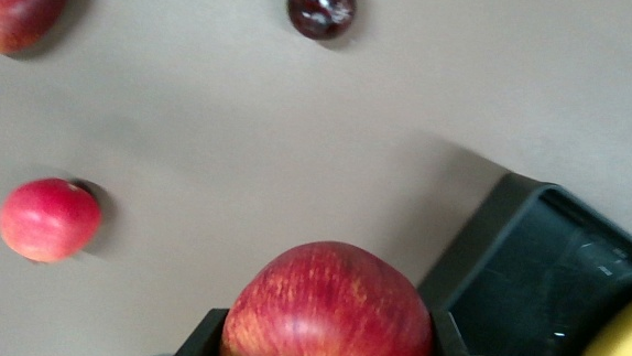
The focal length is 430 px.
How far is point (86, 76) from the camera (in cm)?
41.6
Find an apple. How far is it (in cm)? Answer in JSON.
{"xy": [327, 340], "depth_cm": 12.1}
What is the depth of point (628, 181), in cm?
40.2
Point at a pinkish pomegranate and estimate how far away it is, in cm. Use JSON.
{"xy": [48, 219], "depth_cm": 38.5}
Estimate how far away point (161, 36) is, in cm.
40.3
